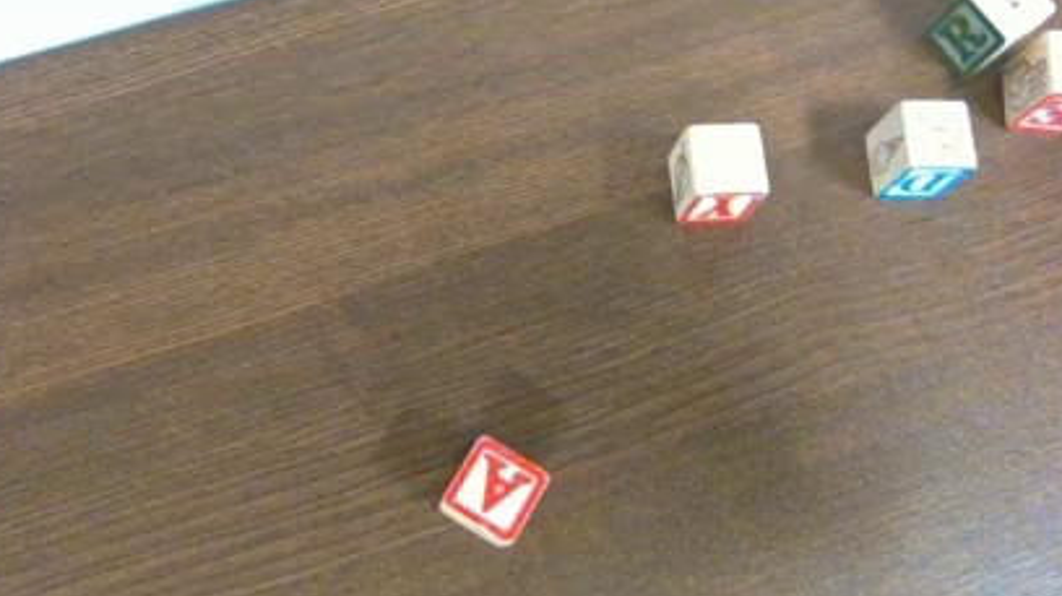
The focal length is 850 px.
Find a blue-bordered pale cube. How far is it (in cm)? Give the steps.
Pixel: (922, 154)
Edges: (921, 100), (921, 199)
Size in pixels = 199 - 100 = 99 px
Real size ≈ 4.2 cm
Depth = focal length · real size / size in pixels = 850 · 4.2 / 99 = 36.1 cm
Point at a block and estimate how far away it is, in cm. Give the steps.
Pixel: (501, 485)
Edges: (473, 529), (516, 455)
Size in pixels = √((516 - 473)² + (529 - 455)²) = 86 px
Real size ≈ 3.1 cm
Depth = focal length · real size / size in pixels = 850 · 3.1 / 86 = 30.6 cm
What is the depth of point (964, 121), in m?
0.355
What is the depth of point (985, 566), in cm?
34.5
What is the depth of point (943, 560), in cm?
34.4
